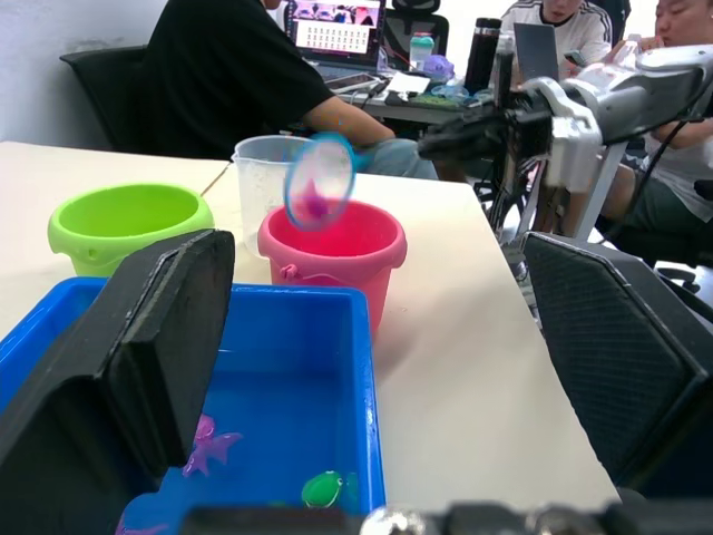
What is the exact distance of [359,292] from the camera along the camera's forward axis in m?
0.274

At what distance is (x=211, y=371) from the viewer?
3.23 inches

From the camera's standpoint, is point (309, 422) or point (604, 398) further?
point (309, 422)

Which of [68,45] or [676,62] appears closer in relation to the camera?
[676,62]

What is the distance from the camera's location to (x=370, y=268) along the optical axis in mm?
293

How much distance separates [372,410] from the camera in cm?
19.7

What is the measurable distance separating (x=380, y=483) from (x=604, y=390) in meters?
0.118

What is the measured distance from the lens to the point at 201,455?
22.8cm

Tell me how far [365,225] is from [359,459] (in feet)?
0.687

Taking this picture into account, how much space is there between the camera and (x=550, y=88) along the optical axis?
32.8cm

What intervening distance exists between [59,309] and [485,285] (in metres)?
0.338

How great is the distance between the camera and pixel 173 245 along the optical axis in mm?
75

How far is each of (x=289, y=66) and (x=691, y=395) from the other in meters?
0.958

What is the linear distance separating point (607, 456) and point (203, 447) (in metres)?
0.213

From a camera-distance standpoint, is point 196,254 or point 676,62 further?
point 676,62

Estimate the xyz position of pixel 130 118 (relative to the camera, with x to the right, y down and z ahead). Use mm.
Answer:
(-465, -310, 891)

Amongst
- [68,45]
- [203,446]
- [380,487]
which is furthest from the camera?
[68,45]

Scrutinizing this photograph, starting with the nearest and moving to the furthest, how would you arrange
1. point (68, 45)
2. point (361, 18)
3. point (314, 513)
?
point (314, 513) → point (68, 45) → point (361, 18)

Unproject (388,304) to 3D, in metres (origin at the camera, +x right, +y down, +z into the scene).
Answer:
(0.028, 0.032, 0.389)

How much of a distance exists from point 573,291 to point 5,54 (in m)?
0.954

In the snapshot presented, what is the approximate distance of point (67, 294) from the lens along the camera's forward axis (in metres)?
0.256

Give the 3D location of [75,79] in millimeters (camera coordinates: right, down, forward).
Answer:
(-550, -370, 841)

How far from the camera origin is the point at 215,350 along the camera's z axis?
8.6cm
